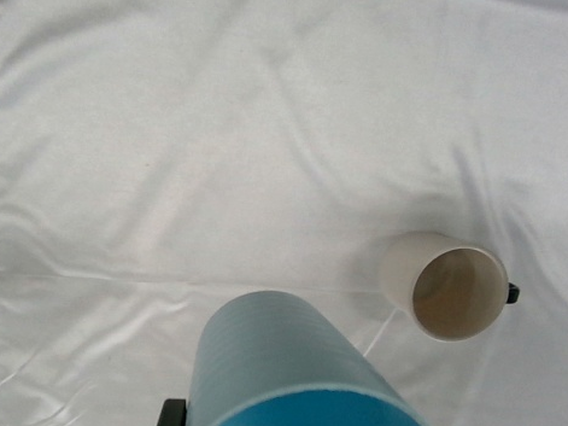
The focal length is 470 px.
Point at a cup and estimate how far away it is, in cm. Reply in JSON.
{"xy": [446, 281], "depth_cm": 48.5}
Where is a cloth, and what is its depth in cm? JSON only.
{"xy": [162, 144], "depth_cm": 45.8}
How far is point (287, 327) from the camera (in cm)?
16.3
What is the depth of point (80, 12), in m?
0.43
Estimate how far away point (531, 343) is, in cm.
53.2
